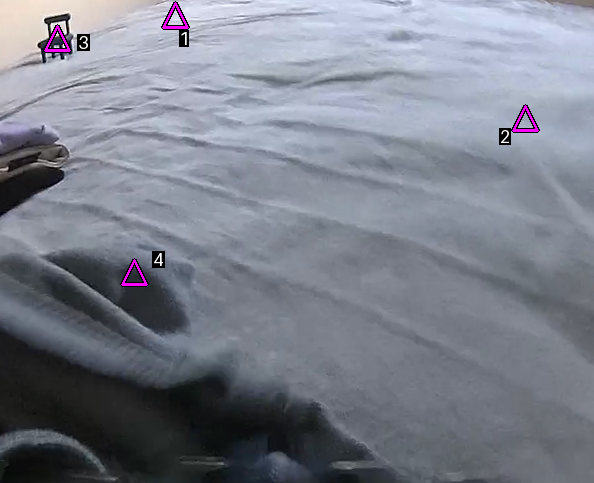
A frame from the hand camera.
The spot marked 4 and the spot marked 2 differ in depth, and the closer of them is the spot marked 4.
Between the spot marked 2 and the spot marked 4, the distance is 15 in.
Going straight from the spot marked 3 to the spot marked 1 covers 13 in.
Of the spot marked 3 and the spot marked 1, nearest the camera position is the spot marked 3.
